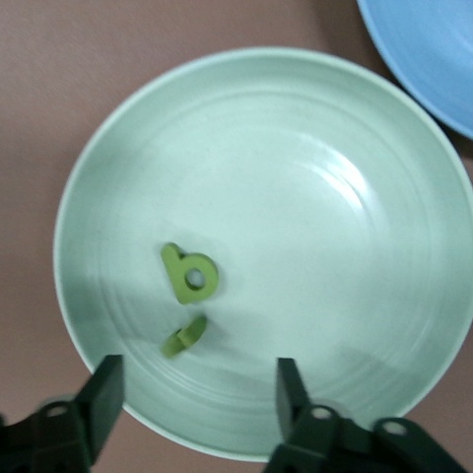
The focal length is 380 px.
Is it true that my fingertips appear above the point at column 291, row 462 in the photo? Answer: yes
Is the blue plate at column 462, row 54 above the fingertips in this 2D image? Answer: yes
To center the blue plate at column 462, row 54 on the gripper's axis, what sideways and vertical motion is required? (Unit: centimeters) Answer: 12.1 centimeters to the right, then 14.7 centimeters up
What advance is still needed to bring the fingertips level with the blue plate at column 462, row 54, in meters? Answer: approximately 0.024 meters
